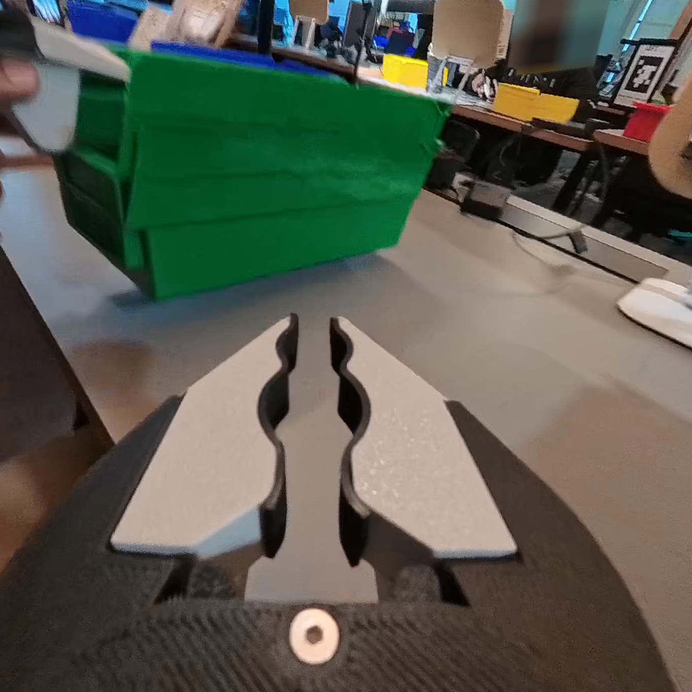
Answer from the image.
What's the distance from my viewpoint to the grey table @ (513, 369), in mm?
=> 329
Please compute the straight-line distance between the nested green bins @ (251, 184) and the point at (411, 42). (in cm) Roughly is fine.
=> 544
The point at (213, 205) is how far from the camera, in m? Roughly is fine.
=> 0.24
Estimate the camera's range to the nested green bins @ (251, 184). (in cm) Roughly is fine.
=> 25
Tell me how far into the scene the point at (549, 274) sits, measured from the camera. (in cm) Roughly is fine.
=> 50
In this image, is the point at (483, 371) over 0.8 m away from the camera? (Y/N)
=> N
